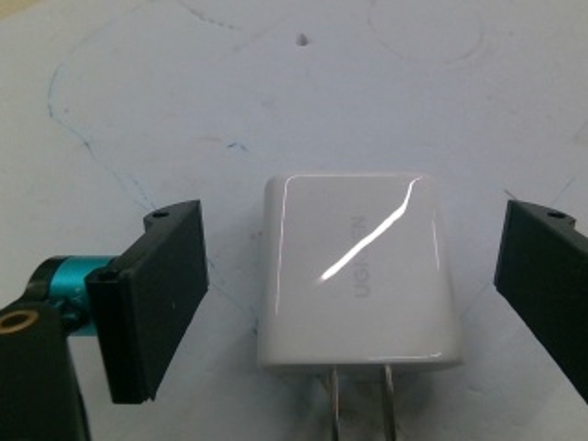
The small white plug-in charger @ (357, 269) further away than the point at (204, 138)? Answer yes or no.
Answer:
no
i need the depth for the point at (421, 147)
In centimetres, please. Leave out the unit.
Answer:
13.9
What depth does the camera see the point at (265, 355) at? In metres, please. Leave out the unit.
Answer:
0.087
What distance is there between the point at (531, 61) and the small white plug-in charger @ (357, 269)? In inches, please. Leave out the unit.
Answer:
5.2
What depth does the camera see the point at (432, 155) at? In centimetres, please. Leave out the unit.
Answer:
13.8
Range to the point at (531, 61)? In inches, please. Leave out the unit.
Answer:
6.3
